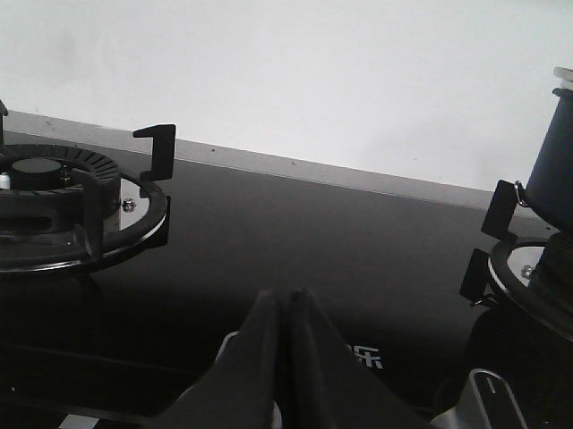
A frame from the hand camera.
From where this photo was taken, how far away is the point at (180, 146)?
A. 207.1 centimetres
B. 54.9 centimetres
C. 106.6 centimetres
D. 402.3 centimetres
B.
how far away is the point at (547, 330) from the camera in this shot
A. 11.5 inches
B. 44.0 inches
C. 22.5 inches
A.
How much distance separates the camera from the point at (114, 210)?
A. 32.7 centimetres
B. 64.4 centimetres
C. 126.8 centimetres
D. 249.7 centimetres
A.
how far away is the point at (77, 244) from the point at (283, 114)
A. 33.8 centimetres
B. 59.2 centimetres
A.
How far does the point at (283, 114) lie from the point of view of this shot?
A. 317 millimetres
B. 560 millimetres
B.
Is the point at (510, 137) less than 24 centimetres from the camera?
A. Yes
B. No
B.
